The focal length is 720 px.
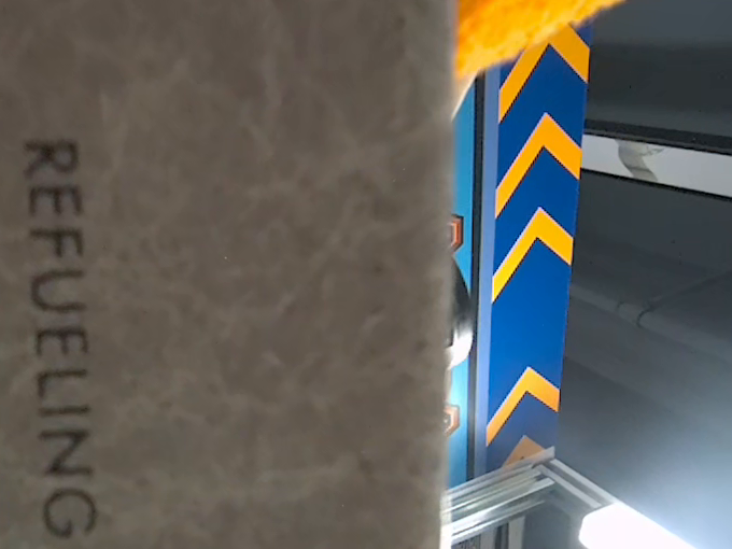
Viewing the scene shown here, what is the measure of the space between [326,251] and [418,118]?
0.046ft

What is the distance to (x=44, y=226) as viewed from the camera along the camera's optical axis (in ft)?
0.20

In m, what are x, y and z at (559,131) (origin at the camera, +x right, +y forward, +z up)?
(0.160, 0.810, 0.117)

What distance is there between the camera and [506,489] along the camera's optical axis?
905 millimetres

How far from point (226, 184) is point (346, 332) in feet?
0.06

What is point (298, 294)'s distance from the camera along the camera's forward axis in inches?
2.77

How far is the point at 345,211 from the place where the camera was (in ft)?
0.24

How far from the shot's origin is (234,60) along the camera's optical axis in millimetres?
69

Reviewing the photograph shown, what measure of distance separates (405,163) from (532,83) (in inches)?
28.67

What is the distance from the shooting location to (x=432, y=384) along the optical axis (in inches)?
2.99

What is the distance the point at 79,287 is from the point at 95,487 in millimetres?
18

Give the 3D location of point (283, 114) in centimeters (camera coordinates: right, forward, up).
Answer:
(-0.8, 7.0, 1.4)

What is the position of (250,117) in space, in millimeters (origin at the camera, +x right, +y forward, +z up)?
(-11, 69, 13)

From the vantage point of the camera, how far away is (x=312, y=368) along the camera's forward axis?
2.79 inches

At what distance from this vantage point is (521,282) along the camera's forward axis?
0.84 m

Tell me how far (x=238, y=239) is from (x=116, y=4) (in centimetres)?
2.2

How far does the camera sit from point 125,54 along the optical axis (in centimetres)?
6.5
